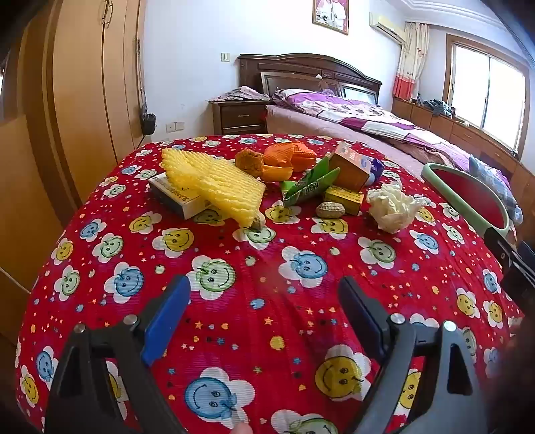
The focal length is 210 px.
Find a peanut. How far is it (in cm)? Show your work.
Position in the image: (330, 210)
Edges: (315, 210), (345, 210)
Apparent size = 345 − 315 = 30 px
True size ≈ 3.0 cm
Distance = focal length × true size / apparent size = 210 × 3.0 / 30 = 21.0 cm
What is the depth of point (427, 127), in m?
2.094
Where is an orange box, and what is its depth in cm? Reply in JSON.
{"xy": [349, 166], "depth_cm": 20.7}
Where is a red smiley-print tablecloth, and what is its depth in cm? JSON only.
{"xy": [268, 300], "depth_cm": 12.7}
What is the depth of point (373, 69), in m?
2.042
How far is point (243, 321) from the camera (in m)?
0.115
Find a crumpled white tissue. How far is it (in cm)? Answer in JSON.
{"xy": [393, 206], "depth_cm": 15.8}
